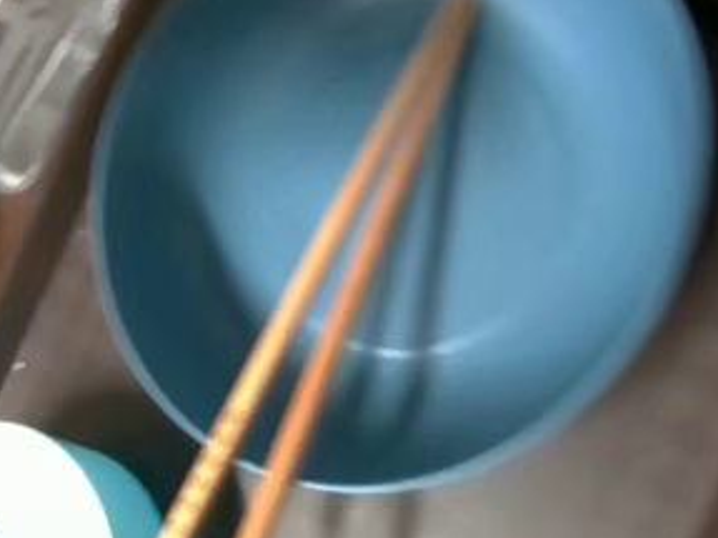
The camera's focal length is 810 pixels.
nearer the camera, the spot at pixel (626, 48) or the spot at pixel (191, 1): spot at pixel (626, 48)
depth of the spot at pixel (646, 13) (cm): 22.7
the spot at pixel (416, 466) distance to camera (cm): 23.2
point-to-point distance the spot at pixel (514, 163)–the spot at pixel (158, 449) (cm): 17.5
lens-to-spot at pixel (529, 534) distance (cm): 25.7
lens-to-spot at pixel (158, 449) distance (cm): 32.0
